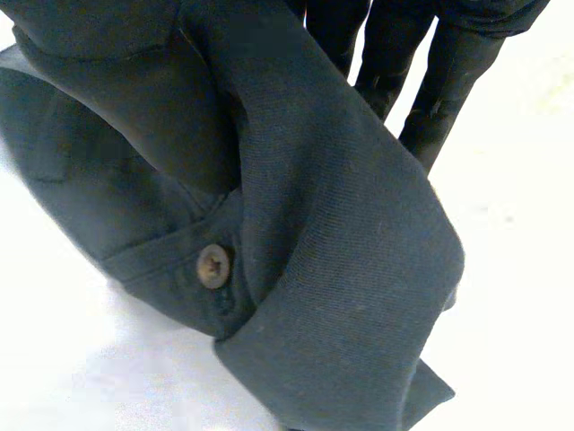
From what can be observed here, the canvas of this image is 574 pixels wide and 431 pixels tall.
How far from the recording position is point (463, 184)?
593 millimetres

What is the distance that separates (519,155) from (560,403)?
0.364m

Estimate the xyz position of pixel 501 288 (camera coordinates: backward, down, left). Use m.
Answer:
(-0.548, 0.119, -0.341)

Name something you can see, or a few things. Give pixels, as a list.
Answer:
- small button (213, 266)

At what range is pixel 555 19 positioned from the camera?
542 millimetres

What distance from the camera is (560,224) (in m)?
0.514

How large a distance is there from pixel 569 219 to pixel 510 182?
9.2 cm

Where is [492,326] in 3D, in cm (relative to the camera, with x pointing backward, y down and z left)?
(-55.0, 17.9, -32.8)

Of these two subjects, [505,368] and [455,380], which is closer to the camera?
[455,380]

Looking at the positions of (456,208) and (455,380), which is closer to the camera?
(455,380)

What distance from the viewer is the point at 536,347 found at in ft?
1.694

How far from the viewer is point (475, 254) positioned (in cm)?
57.3

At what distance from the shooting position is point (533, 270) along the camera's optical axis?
1.731 feet

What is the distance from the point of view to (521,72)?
560mm

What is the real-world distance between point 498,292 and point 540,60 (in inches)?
14.52

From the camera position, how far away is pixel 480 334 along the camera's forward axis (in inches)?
21.98

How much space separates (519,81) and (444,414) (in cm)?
51.8
